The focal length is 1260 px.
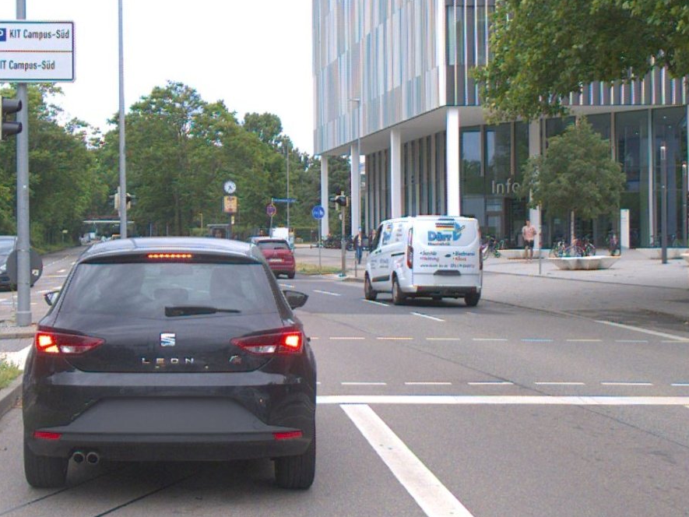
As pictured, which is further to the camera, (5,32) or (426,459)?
(5,32)

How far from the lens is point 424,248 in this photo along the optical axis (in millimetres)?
28283

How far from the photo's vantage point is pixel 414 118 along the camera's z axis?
7933cm

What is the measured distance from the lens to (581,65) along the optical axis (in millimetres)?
25358

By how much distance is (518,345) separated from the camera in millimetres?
17740

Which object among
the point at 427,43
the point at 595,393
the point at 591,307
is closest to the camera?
the point at 595,393

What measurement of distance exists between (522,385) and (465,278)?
1555 cm

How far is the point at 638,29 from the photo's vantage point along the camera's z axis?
1035 inches

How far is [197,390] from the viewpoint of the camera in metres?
6.75

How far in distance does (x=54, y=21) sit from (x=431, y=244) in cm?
1121

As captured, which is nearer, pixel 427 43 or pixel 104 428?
pixel 104 428

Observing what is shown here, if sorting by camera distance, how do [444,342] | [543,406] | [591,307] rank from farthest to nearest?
[591,307]
[444,342]
[543,406]

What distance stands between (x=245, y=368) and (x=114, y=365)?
2.48 feet

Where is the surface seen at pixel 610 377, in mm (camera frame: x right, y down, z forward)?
(2793, 1195, 13638)

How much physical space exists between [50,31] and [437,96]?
52.8 meters

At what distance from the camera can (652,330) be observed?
69.2 ft

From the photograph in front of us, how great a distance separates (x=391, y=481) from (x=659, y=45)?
22.5 m

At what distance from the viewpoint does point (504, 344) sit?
18.0 m

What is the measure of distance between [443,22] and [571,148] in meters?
17.8

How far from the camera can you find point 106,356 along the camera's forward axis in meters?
6.82

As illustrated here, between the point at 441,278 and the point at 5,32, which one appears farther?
the point at 441,278

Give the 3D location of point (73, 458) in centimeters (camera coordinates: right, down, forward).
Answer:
(-154, 109, 705)

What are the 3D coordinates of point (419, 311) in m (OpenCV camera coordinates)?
(1.52, 1.04, 26.13)
